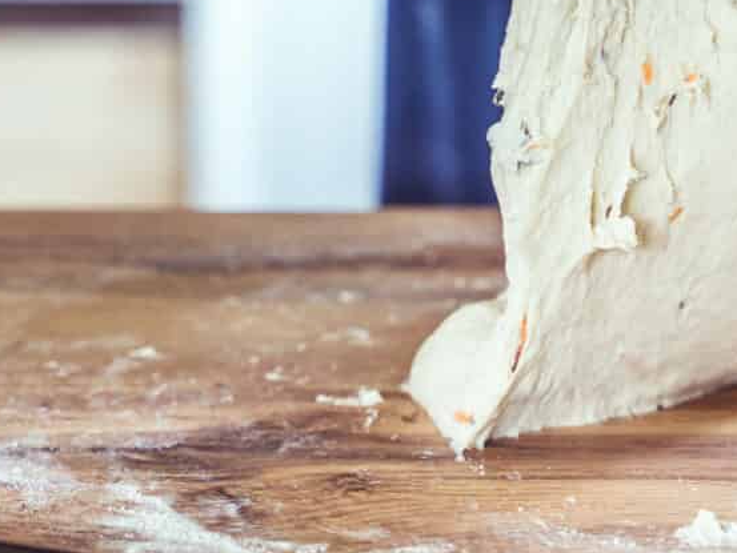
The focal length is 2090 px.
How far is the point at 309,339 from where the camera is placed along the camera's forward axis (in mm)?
873

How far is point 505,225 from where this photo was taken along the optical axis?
0.77 meters

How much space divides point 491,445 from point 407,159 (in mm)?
597

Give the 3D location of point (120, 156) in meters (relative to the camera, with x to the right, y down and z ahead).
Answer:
(-0.27, -0.13, 2.32)

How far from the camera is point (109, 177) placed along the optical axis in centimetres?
233

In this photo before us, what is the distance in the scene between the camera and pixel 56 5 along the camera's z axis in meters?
2.30

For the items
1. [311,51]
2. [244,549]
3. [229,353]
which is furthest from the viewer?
[311,51]

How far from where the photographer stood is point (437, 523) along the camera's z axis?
70cm

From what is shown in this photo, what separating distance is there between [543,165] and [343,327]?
15cm

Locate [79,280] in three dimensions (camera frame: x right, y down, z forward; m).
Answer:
(-0.13, 0.00, 0.94)

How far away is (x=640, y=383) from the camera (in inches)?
31.3

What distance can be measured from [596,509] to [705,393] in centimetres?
12

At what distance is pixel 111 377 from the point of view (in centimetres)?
83

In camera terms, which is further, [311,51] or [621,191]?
[311,51]

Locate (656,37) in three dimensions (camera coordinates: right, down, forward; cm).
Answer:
(11, -9, 77)

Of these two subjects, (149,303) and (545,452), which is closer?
(545,452)

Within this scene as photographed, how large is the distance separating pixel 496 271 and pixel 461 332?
0.15 meters

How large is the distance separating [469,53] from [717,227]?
52cm

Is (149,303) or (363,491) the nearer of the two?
(363,491)

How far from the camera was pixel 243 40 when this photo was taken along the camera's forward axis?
242 cm

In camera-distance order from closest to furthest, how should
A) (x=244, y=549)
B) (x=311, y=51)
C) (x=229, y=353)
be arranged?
(x=244, y=549)
(x=229, y=353)
(x=311, y=51)

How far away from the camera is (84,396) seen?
2.68 ft

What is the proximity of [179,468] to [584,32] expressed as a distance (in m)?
0.21
